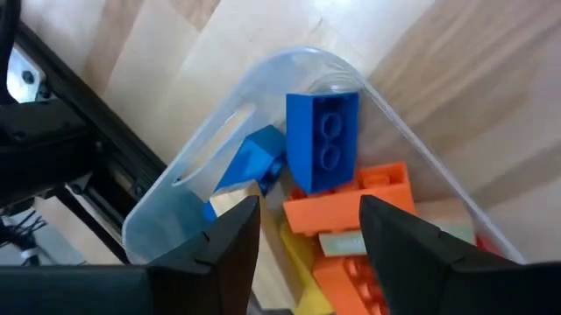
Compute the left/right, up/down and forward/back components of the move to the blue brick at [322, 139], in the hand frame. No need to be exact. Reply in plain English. That's 1 cm right, 2 cm up and 3 cm forward.
